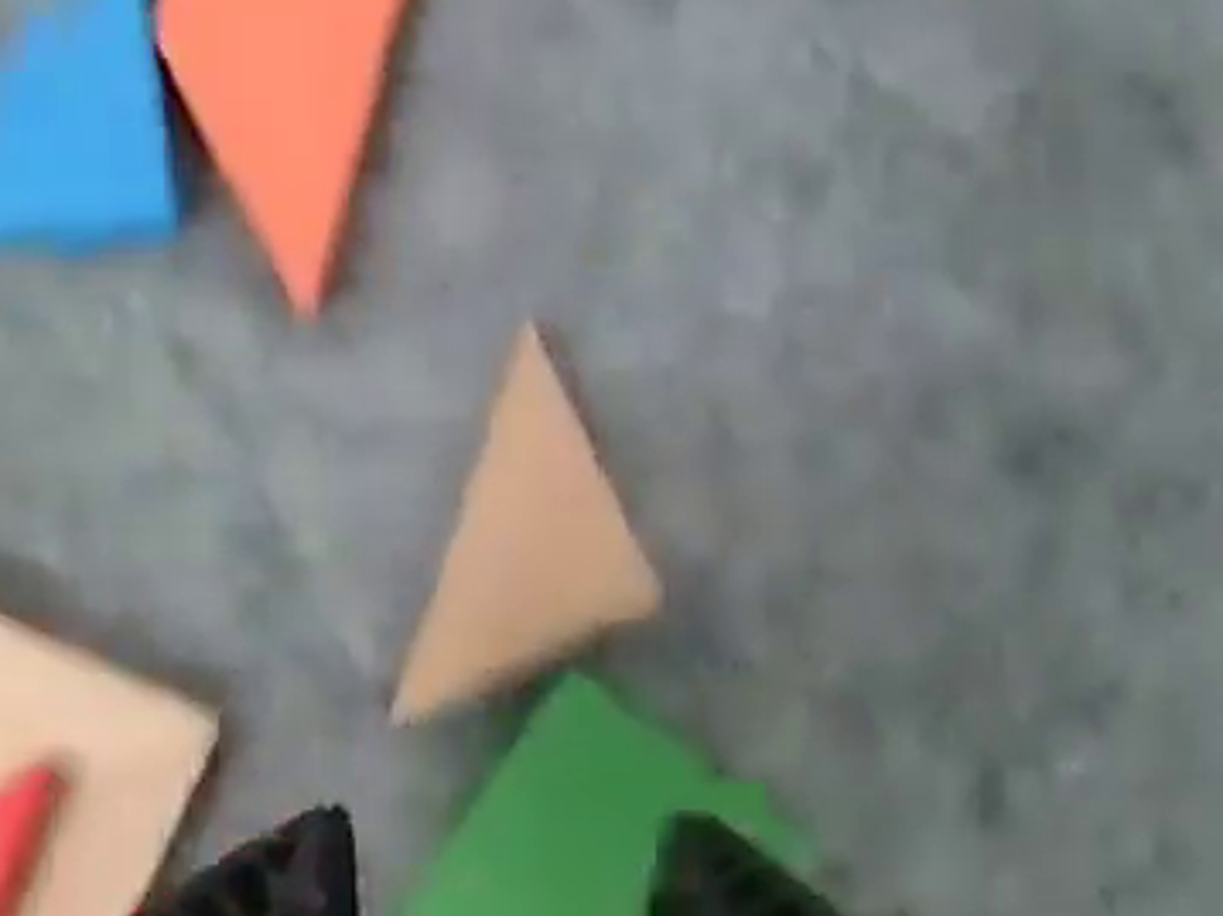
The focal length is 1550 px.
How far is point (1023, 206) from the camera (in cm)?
20.0
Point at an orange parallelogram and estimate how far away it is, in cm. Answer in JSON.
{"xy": [288, 15], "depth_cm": 18.3}
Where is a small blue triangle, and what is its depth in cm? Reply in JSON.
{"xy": [56, 128], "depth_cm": 18.1}
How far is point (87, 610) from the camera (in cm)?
18.7
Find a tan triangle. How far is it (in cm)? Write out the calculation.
Location: (520, 545)
Endpoints: (455, 520), (662, 590)
Size in pixels = √((662 - 455)² + (590 - 520)²) = 219 px
Physical size ≈ 2.6 cm
Distance = focal length · physical size / size in pixels = 1550 · 2.6 / 219 = 18.4 cm
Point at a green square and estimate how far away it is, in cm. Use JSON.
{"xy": [551, 883], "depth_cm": 18.1}
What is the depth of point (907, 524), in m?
0.197
